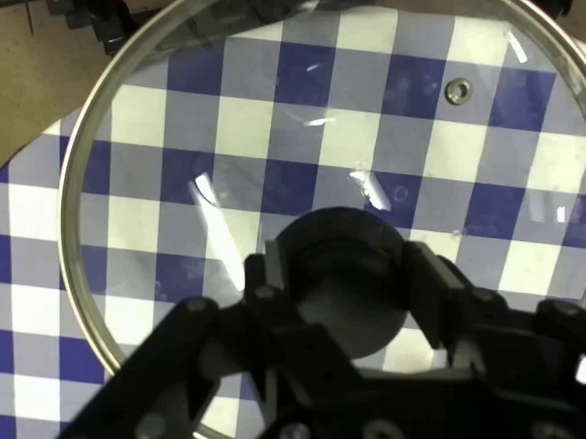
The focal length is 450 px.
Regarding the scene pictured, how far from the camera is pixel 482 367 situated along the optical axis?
97mm

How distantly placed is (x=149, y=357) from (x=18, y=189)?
31.8 cm

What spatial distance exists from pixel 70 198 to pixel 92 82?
972mm

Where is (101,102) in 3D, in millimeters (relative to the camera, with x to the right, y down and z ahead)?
(-83, -51, 189)

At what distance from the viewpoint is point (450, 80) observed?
338mm

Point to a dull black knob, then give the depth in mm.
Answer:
[348,305], 155 mm

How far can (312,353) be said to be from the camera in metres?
0.095

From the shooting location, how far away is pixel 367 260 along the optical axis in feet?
0.507

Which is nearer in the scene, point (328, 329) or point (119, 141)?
point (328, 329)

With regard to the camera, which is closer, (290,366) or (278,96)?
(290,366)

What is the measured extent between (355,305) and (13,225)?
319 mm

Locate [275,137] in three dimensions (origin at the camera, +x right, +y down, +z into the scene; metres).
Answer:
(-0.014, -0.063, 0.342)

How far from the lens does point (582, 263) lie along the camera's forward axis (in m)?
0.380

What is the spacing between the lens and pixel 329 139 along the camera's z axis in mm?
344

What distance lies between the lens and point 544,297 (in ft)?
1.267

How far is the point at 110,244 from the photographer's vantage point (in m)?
0.358

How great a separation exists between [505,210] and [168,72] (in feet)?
0.922

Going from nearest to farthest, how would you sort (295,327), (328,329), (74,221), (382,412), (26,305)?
(382,412), (295,327), (328,329), (74,221), (26,305)
